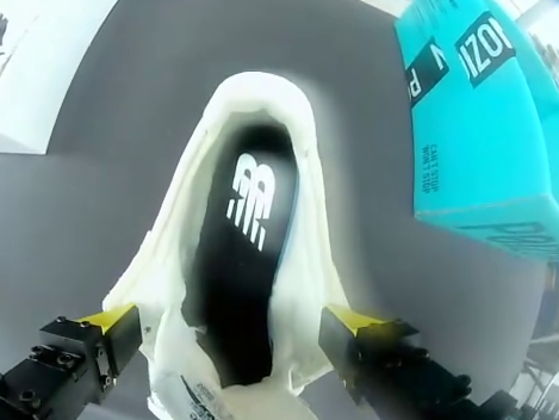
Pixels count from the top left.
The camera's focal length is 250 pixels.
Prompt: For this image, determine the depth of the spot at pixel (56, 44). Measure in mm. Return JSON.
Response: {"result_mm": 128}

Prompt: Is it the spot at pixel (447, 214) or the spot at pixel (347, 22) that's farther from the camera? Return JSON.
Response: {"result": "spot at pixel (347, 22)"}

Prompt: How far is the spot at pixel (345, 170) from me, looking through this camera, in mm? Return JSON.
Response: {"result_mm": 223}

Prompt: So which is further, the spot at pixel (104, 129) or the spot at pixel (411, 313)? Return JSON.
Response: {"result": "spot at pixel (411, 313)"}

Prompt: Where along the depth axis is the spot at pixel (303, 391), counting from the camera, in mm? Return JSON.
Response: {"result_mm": 199}

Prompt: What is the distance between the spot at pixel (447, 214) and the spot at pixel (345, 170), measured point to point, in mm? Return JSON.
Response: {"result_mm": 105}

